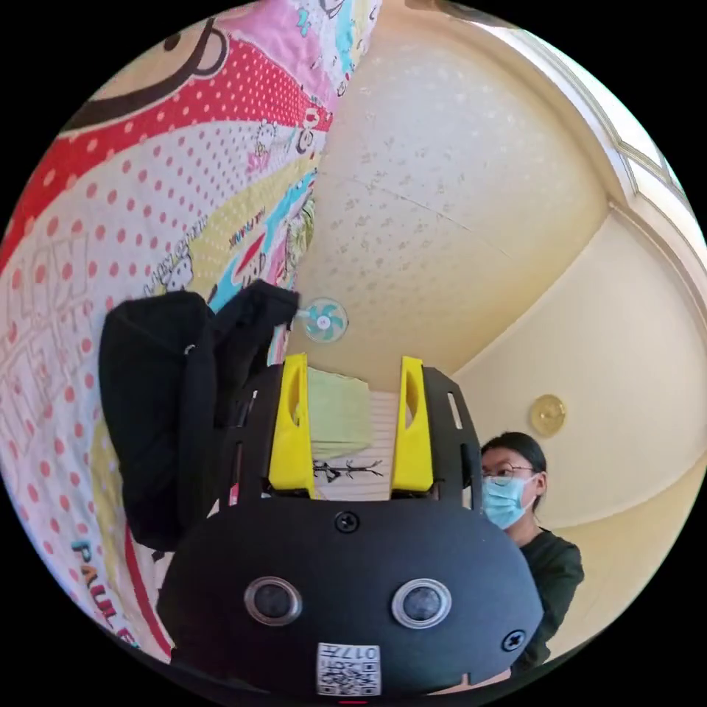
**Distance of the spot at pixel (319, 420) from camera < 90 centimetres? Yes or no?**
no

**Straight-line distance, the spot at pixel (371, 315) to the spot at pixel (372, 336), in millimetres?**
About 277 millimetres, straight-line.

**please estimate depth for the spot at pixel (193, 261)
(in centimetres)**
About 20.0 centimetres from the camera.

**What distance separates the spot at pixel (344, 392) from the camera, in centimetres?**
The depth is 246.5 centimetres.

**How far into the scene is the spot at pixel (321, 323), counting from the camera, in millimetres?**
About 1483 millimetres.

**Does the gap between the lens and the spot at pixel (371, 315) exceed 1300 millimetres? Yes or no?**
yes

